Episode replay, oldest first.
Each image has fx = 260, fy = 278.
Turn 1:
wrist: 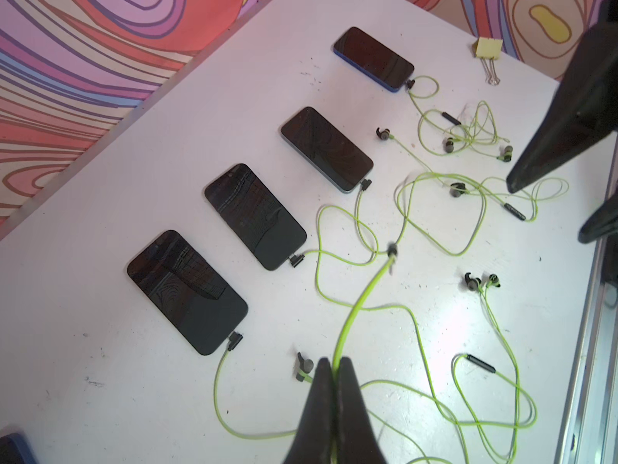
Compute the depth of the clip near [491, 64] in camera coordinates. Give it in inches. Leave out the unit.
18.9
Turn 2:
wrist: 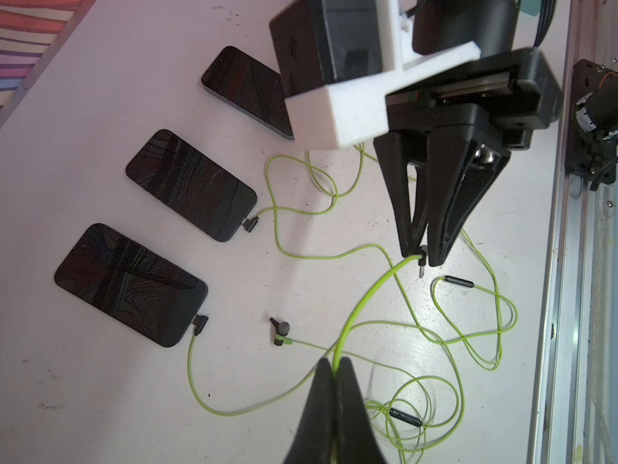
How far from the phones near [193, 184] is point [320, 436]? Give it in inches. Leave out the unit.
12.4
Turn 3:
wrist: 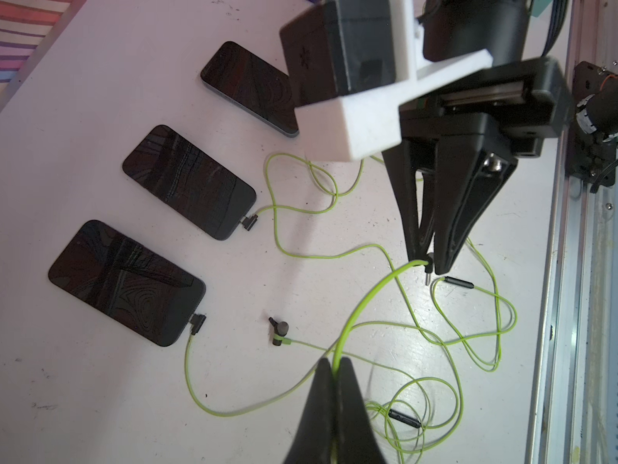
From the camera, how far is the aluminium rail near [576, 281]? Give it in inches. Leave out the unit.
12.3
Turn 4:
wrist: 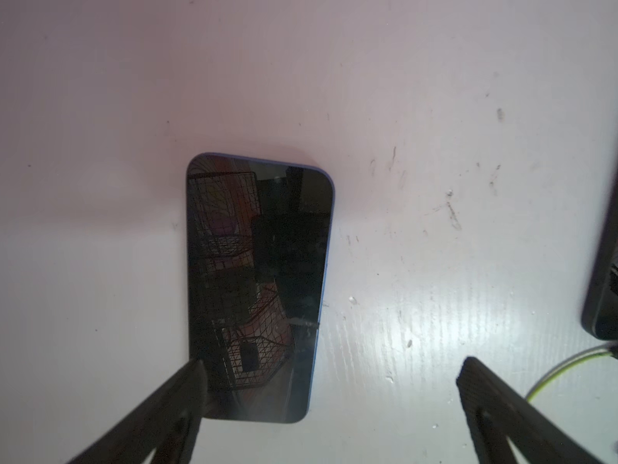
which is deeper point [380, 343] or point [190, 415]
point [380, 343]
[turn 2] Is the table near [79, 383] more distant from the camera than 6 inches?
yes
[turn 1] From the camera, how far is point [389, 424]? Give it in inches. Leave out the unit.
11.6
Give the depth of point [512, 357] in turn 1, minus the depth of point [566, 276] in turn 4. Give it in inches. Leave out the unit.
6.7
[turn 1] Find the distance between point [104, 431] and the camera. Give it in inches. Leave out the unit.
11.5
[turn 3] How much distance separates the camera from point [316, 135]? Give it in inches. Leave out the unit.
3.9
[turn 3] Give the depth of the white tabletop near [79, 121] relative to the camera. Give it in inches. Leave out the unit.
13.4
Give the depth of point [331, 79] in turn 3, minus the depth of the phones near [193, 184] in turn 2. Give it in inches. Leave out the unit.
-9.6
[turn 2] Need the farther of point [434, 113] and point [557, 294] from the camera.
point [557, 294]
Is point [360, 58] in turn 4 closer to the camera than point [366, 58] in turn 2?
no
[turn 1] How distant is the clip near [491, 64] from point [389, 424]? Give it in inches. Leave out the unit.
24.0
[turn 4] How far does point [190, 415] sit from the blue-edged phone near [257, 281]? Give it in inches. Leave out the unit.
2.4
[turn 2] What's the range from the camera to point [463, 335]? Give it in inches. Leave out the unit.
11.7
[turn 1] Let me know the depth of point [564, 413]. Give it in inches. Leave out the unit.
11.6
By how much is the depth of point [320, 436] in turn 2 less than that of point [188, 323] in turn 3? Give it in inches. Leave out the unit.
9.1
